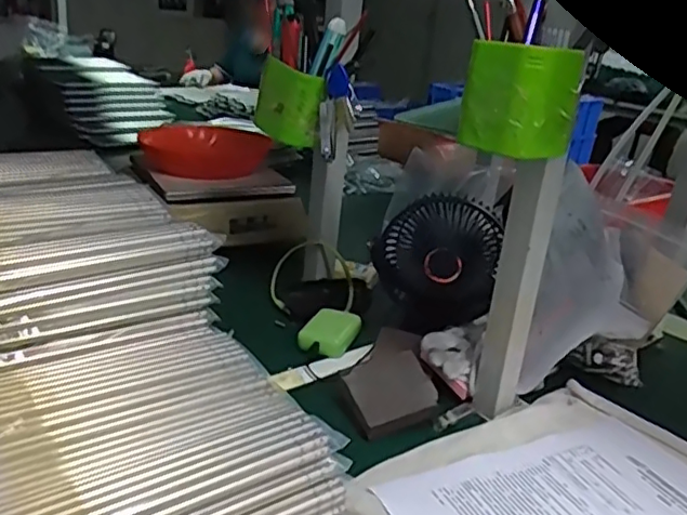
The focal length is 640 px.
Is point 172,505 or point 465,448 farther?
point 465,448

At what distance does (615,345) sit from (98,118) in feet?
4.923

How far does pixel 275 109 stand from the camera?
719 millimetres

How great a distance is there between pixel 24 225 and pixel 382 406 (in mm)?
361

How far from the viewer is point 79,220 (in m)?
0.597

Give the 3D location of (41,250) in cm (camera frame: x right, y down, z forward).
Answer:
(-24.3, -0.6, 51.8)

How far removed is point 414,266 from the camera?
0.779 meters

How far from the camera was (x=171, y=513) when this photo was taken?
40.9cm

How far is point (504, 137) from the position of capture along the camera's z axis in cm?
49.0

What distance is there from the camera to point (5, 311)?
497 mm

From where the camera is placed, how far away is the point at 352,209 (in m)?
1.411

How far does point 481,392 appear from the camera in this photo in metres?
0.659

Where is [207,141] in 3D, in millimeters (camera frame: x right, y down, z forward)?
(-240, -205, 1136)

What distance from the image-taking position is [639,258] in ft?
2.401

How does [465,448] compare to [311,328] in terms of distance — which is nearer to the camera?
[465,448]

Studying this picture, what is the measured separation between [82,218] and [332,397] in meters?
0.301

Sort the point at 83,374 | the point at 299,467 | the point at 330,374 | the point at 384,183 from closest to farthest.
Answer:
1. the point at 299,467
2. the point at 83,374
3. the point at 330,374
4. the point at 384,183

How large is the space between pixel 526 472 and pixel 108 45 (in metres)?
2.490

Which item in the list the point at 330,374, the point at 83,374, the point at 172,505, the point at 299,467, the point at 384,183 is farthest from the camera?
the point at 384,183

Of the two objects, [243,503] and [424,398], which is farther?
[424,398]

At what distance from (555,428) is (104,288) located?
44.9cm

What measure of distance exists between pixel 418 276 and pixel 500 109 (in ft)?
1.074

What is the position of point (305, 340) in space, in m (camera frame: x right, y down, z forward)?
(-0.043, 0.094, 0.735)
